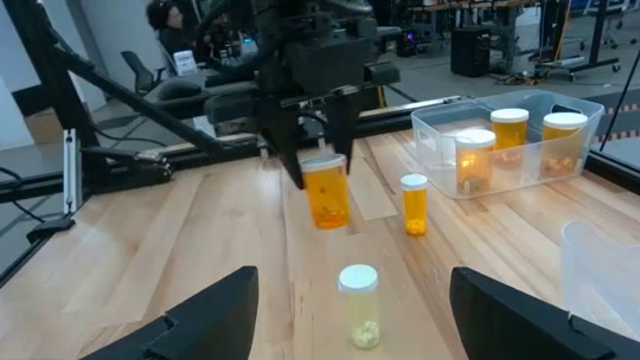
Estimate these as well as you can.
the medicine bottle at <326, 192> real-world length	0.08 meters
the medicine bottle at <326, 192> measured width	0.04 meters
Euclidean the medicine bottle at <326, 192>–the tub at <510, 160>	0.23 meters
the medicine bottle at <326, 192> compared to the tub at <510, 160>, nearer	the medicine bottle
